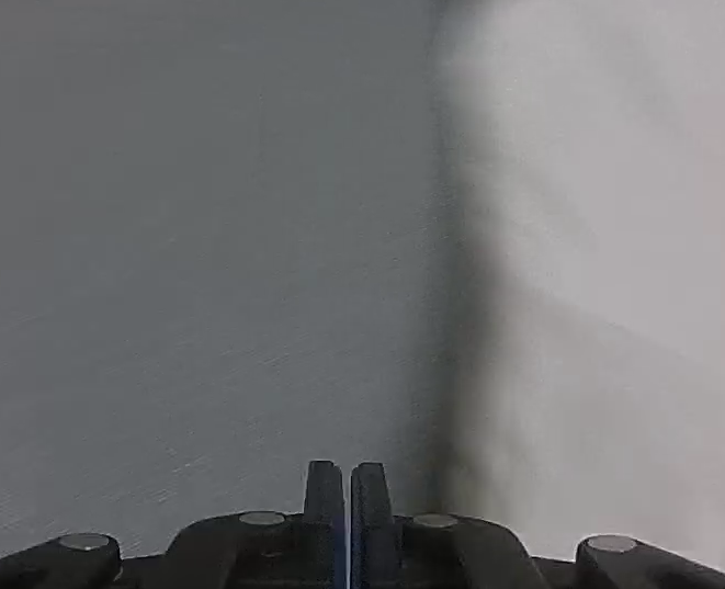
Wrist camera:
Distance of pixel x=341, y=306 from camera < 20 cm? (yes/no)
no
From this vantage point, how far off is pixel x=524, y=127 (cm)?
36.6 cm
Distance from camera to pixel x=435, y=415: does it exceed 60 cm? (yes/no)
no
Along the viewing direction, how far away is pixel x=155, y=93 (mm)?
298 mm
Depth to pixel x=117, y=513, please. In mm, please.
230 mm
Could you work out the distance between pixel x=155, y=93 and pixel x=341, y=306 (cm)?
10.8 cm
